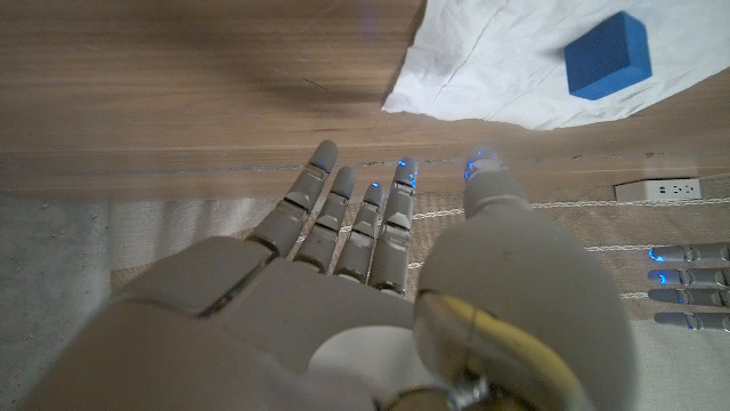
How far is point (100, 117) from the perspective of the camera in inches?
7.81

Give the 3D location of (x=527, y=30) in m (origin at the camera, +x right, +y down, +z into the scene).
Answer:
(0.075, -0.081, 0.122)

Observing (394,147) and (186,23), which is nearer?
(186,23)

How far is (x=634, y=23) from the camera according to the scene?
0.374 ft

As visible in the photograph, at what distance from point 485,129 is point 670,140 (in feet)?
0.791

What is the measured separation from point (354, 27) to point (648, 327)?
815 millimetres

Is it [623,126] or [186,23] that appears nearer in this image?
[186,23]

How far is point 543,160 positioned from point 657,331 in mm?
520

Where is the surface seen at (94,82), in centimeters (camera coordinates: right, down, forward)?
(-16.6, -7.4, 15.4)

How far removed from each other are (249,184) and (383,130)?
1.089 ft

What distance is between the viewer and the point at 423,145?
0.958 ft

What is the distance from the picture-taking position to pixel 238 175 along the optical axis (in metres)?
0.402

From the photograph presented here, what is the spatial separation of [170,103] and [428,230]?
1.725 feet

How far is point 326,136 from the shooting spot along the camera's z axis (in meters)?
0.253

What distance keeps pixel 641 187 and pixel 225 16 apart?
80.9 cm

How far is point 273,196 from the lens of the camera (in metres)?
0.610

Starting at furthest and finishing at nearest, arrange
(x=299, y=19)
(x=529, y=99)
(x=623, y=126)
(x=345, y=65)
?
(x=623, y=126)
(x=529, y=99)
(x=345, y=65)
(x=299, y=19)

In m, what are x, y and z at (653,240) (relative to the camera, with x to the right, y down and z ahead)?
(0.633, 0.053, 0.570)

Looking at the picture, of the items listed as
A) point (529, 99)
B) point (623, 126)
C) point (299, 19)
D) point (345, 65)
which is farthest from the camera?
point (623, 126)

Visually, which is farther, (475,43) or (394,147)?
(394,147)

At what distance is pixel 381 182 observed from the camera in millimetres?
492

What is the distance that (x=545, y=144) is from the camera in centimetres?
29.9

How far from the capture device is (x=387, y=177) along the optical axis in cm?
45.5
